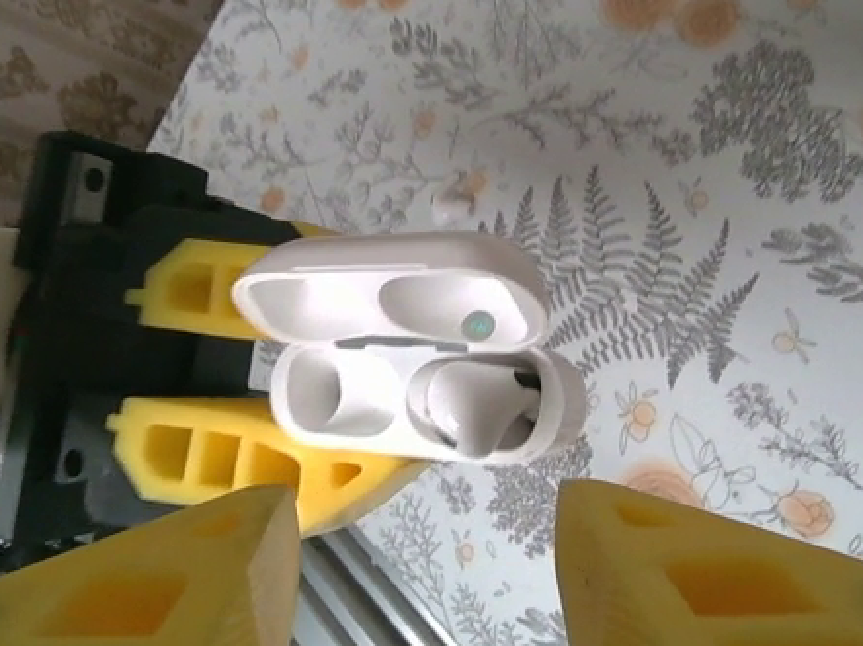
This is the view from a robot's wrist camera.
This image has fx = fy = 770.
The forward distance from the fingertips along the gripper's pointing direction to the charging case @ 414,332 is 4.4 cm.
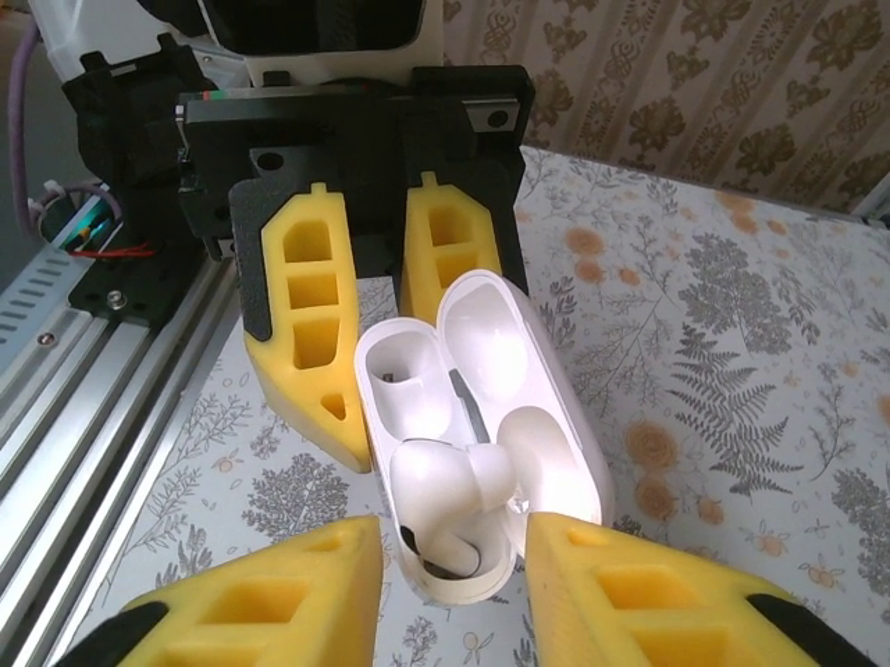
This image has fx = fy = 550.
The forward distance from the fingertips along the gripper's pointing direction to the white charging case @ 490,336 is 3.2 cm.
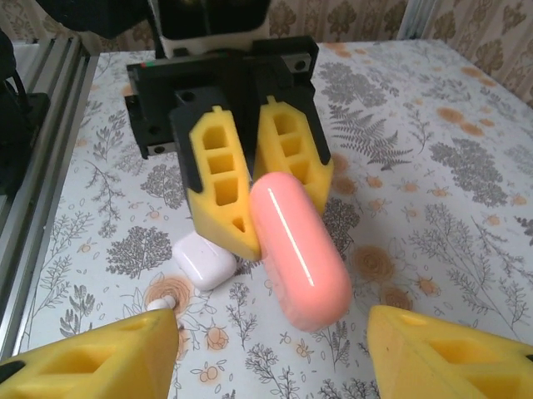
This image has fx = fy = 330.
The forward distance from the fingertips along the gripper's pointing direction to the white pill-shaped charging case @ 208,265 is 16.6 cm.
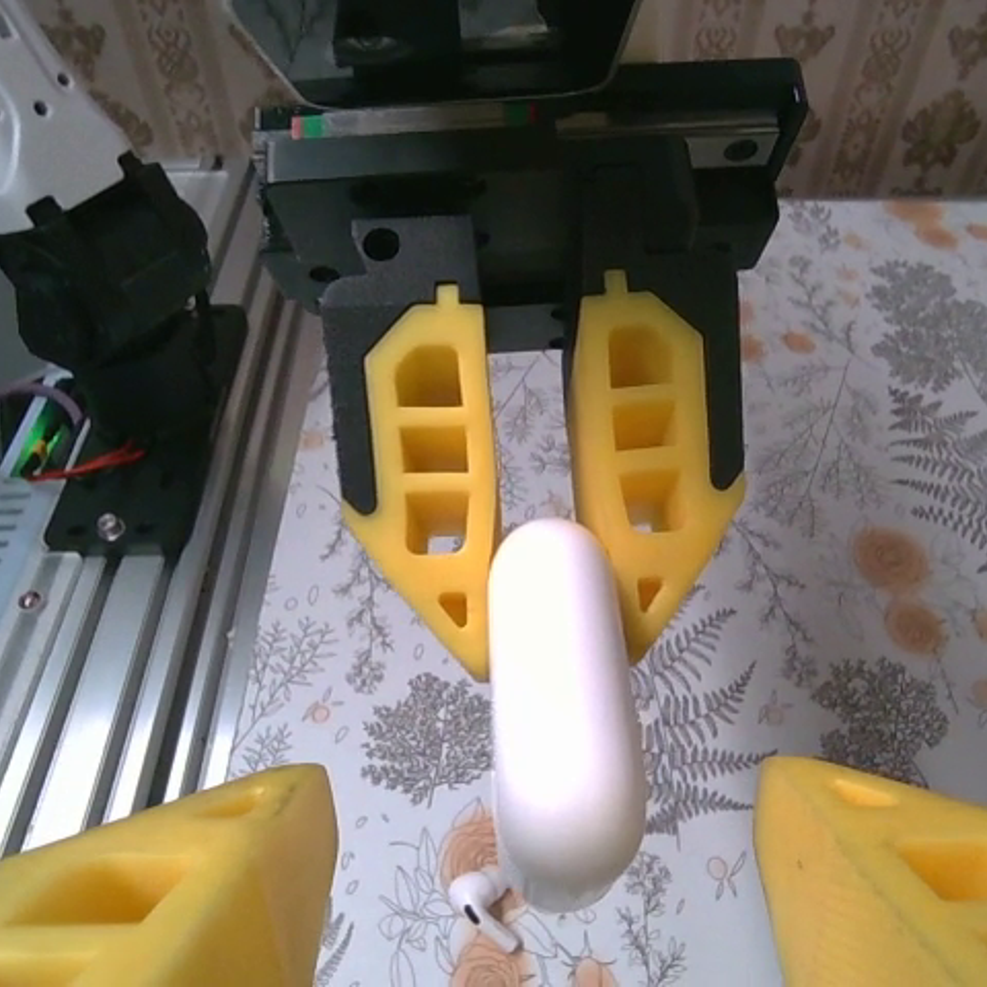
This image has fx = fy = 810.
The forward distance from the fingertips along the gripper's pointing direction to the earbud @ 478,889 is 13.9 cm.
